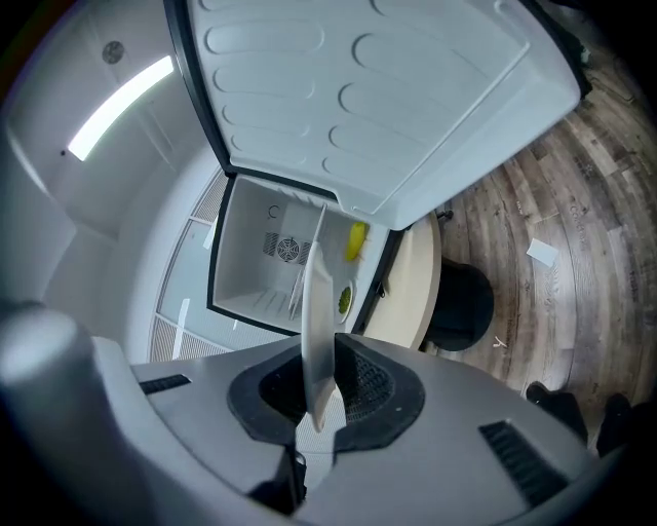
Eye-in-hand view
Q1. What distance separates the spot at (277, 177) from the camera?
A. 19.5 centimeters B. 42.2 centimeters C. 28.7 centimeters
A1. C

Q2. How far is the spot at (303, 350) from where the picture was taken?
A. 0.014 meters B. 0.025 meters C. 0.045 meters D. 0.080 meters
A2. D

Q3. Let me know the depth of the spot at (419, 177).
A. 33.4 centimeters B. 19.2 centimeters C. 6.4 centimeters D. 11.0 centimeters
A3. B

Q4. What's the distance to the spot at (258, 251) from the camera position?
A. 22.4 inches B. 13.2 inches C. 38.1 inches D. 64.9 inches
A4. A

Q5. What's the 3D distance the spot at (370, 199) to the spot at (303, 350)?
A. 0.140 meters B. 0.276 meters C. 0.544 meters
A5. B

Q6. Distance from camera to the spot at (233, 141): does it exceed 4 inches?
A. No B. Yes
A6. B

